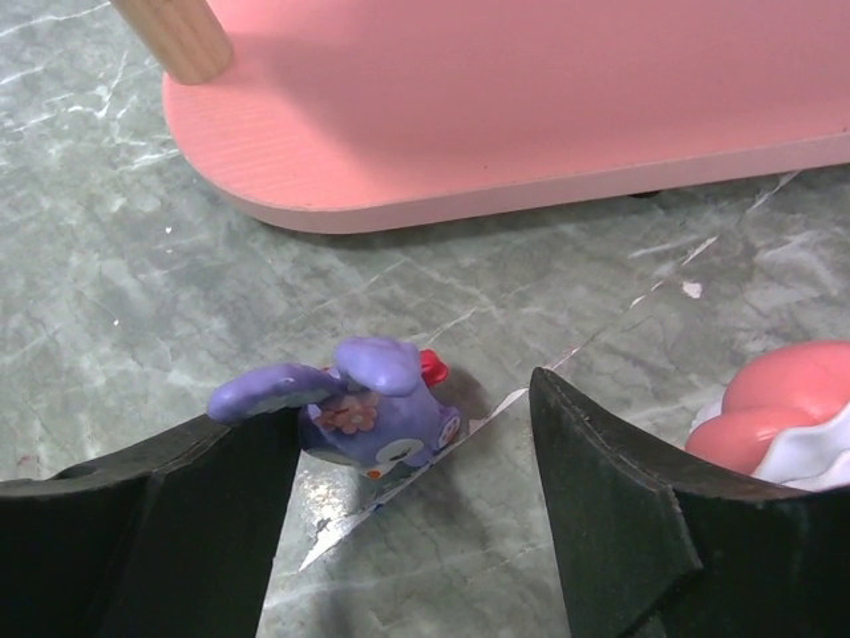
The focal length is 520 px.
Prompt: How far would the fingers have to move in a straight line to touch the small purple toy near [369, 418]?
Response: 0.032m

